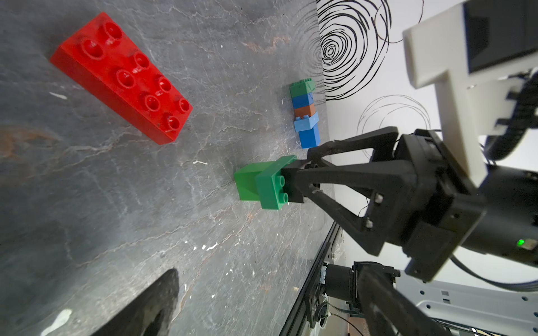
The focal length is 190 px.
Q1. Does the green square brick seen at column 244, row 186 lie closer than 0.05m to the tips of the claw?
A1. Nope

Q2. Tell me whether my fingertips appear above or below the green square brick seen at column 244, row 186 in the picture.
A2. Below

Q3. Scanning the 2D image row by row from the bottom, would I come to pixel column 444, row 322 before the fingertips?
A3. Yep

